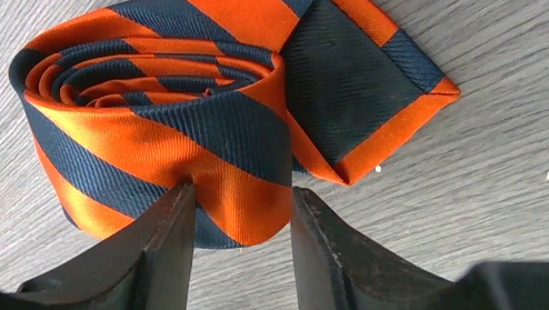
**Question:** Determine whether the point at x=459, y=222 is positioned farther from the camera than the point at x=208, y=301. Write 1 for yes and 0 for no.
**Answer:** 0

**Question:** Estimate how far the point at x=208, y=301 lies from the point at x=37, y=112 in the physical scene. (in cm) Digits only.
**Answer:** 14.0

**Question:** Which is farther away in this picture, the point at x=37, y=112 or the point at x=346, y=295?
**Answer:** point at x=37, y=112

